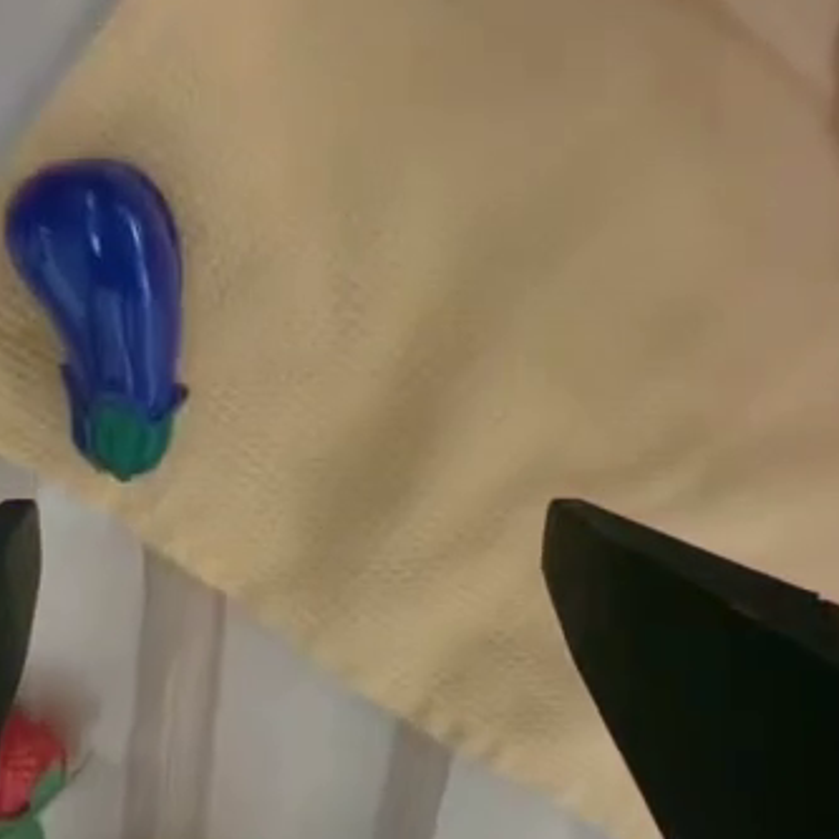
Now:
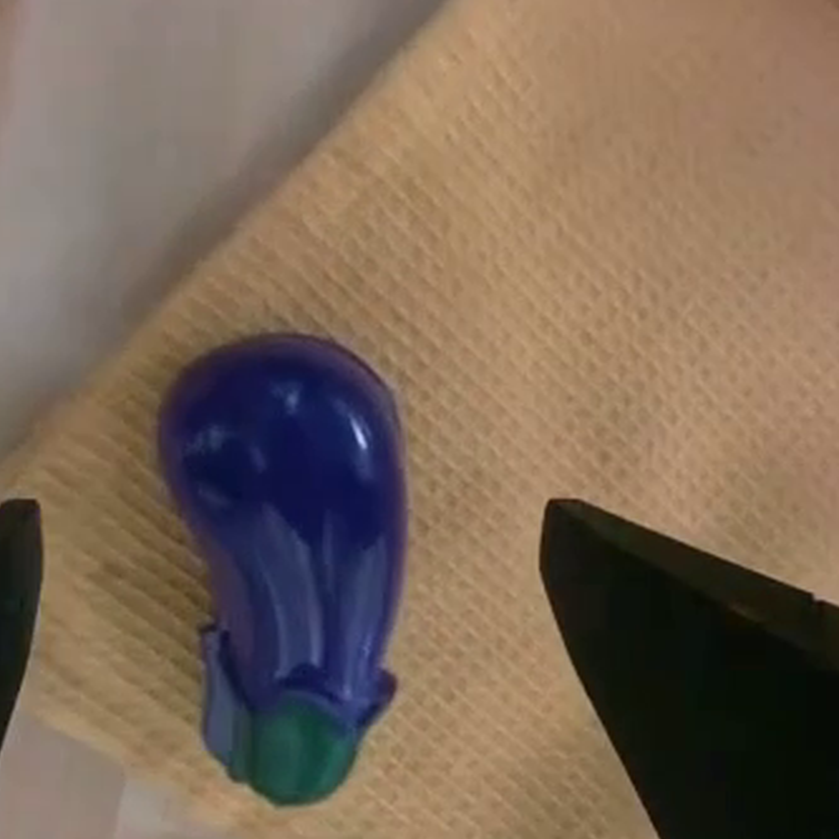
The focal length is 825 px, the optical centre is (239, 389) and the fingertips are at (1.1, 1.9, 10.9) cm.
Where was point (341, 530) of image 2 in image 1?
[132, 289]
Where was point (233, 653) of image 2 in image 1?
[73, 378]
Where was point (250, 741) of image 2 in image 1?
[92, 433]
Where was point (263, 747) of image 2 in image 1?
[100, 435]
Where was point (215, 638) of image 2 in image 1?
[62, 370]
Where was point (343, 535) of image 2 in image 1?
[134, 293]
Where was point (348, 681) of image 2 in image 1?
[148, 388]
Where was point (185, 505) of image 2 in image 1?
[32, 280]
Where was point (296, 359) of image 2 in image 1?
[91, 175]
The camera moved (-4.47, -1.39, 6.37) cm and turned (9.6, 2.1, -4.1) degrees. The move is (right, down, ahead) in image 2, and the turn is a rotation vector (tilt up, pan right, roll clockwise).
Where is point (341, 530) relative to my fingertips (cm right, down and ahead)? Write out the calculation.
Same point in image 1: (132, 289)
Lens distortion: small
Corrected for the turn = (132, 289) rotated by (-9.6, -2.1, 4.1) degrees = (104, 419)
Shift in x = 104 - 341 = -237 px
Pixels from centre = 104 - 239 = -135 px
Depth = (focal length × move right - pixels from centre × move ahead) / shift = (825 × (-4.47) - (-135) × 6.37) / (-237) = (-3687.75 - (-859.95)) / (-237) = -2827.8 / (-237) = 11.9 cm
Right of the camera = (x - centre x) × depth / focal length = (341 - 239) × 11.9 / 825 = 1.5 cm
Down from the camera = (y - centre y) × depth / focal length = (530 - 389) × 11.9 / 825 = 2.0 cm
Offset = (right, down, depth) - fingertips = (1.5, 2.0, 11.9) - (1.1, 1.9, 10.9) = (0.4, 0.1, 1.0) cm
Between the fingers? maybe
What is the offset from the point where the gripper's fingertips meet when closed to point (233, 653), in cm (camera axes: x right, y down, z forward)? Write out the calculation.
Same point in image 1: (73, 378)
Lens distortion: small
Corrected for the turn = (73, 378) rotated by (-9.6, -2.1, 4.1) degrees = (36, 504)
Shift in x = 36 - 233 = -197 px
Pixels from centre = 36 - 239 = -203 px
Depth = (focal length × move right - pixels from centre × move ahead) / shift = (825 × (-4.47) - (-203) × 6.37) / (-197) = (-3687.75 - (-1293.11)) / (-197) = -2394.64 / (-197) = 12.2 cm
Right of the camera = (x - centre x) × depth / focal length = (233 - 239) × 12.2 / 825 = -0.1 cm
Down from the camera = (y - centre y) × depth / focal length = (653 - 389) × 12.2 / 825 = 3.9 cm
Offset = (right, down, depth) - fingertips = (-0.1, 3.9, 12.2) - (1.1, 1.9, 10.9) = (-1.2, 2.0, 1.3) cm
Between the fingers? no
